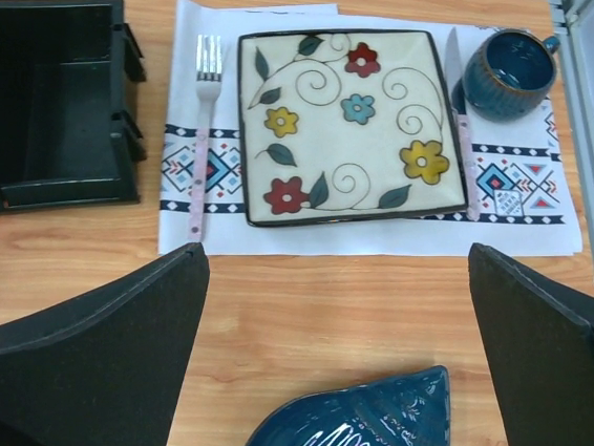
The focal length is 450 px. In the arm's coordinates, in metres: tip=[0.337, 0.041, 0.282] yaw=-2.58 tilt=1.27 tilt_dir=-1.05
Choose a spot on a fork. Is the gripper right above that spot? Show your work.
Fork: at (209, 61)
Spot straight below the gripper: (302, 338)
Error right in the image ≈ -0.104 m
Error up in the image ≈ 0.276 m
Image right, in the arm's axes = (cos(yaw), sin(yaw)) = (cos(-2.58), sin(-2.58)) = (-0.846, -0.533)
Image up, in the arm's axes = (-sin(yaw), cos(yaw)) = (0.533, -0.846)
Move = error right × image right + error up × image up = -0.104 × (-0.846, -0.533) + 0.276 × (0.533, -0.846) = (0.235, -0.178) m
Goal = tip + move = (0.337, 0.041) + (0.235, -0.178) = (0.572, -0.137) m
Distance to move = √(0.235² + (-0.178)²) = 0.295 m
Lined up (within 0.02 m)? 0.295 ≥ 0.02, so no
